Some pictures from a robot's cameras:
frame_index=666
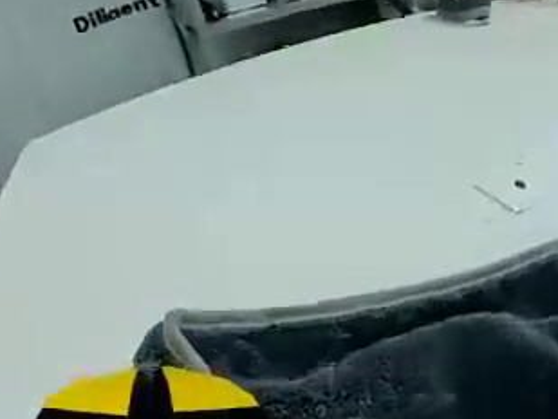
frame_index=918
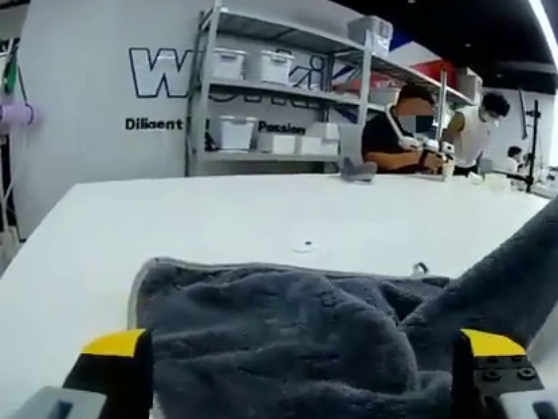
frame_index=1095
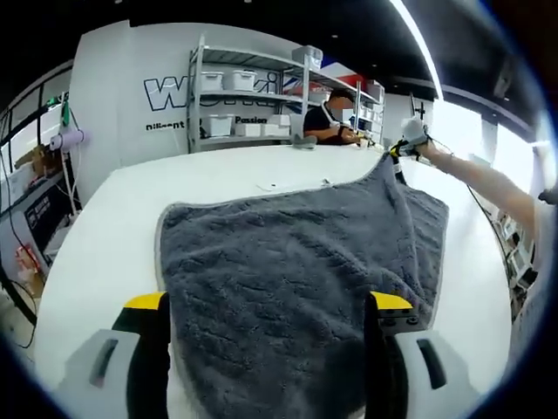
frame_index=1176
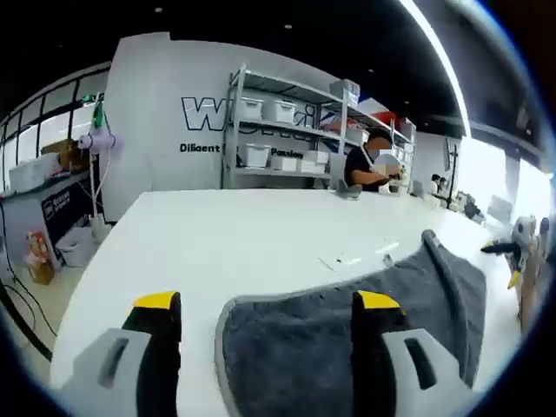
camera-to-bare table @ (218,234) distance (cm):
39.0
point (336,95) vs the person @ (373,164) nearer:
person @ (373,164)
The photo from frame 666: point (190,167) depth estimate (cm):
38.3
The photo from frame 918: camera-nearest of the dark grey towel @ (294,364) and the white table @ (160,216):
dark grey towel
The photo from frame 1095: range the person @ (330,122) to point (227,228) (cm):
148.4
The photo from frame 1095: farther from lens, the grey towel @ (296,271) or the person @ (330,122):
person
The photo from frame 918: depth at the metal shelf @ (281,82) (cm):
201.8
